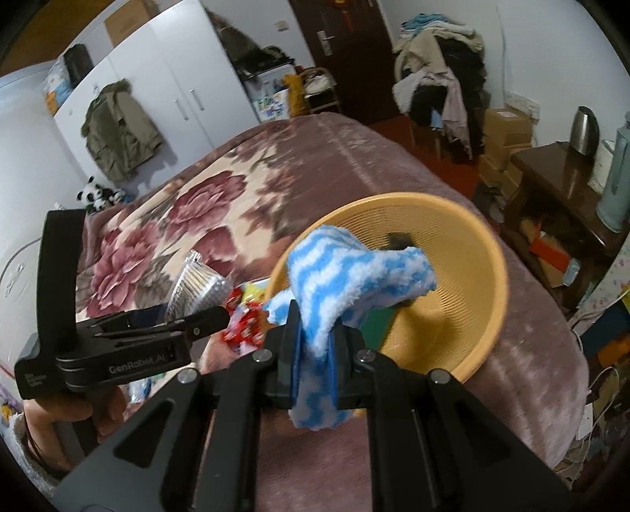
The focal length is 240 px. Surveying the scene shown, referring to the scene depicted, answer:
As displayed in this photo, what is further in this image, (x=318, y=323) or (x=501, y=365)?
(x=501, y=365)

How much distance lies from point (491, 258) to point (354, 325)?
17.5 cm

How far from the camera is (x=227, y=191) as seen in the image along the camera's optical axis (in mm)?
815

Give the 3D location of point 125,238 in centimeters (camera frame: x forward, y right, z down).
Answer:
(92.2, -90.6, -6.3)

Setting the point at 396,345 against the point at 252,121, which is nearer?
the point at 396,345

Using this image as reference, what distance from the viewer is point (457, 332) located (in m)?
0.24

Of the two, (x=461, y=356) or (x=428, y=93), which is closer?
(x=461, y=356)

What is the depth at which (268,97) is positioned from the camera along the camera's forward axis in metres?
1.51

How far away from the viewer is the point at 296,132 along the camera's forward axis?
97.5 cm

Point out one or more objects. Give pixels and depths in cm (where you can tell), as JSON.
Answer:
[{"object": "plastic mesh basket", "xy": [484, 284]}, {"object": "fluffy blue-and-white cloth", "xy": [354, 276], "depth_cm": 10.8}]

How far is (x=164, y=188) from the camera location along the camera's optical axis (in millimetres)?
1038

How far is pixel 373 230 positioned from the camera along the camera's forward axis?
346 mm

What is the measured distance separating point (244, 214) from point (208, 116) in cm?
130.9

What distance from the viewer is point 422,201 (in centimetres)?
28.9

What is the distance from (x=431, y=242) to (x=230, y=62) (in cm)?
175.1

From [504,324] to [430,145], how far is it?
160.7 cm

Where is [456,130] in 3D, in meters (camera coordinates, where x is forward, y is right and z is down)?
(1.089, 0.837, -0.691)

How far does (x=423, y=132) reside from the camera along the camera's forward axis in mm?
1444
